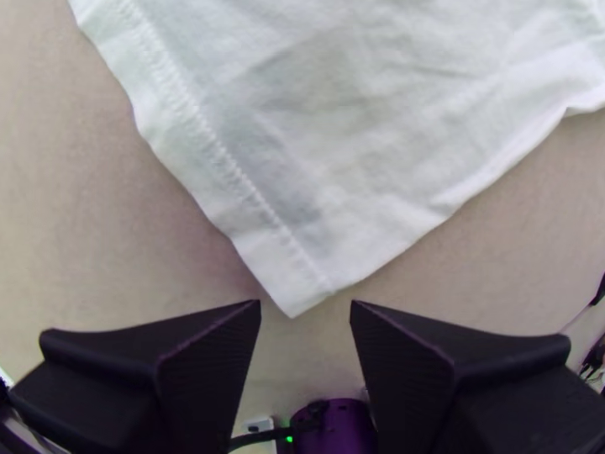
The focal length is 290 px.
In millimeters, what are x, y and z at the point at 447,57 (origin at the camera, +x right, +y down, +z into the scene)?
(54, -64, 86)

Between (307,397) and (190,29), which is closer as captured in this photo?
(190,29)

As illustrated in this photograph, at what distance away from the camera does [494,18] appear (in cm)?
7.8

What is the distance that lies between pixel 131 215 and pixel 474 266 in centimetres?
16.1

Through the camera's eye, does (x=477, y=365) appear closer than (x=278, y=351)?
Yes

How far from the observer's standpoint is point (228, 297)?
11.7 centimetres

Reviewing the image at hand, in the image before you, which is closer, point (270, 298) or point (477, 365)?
point (477, 365)

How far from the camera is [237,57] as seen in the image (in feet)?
0.26

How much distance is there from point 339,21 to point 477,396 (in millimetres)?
108

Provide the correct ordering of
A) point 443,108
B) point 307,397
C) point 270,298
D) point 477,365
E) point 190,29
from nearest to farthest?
point 477,365, point 190,29, point 443,108, point 270,298, point 307,397

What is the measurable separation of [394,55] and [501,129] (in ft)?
0.19

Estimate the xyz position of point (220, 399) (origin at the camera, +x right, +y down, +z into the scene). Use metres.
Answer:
(-0.023, 0.049, 0.069)

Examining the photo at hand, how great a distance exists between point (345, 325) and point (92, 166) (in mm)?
131

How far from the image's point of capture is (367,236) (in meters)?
0.11

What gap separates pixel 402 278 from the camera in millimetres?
128

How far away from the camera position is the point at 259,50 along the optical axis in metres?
0.08

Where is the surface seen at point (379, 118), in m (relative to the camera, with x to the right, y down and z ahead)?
(0.027, -0.038, 0.094)

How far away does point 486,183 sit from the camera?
109mm

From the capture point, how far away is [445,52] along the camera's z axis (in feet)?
0.28

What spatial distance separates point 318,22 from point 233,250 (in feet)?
0.29

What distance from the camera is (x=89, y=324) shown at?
11.4cm

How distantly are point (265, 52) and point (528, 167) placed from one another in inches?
5.31

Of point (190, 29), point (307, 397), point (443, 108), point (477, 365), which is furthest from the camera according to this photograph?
point (307, 397)
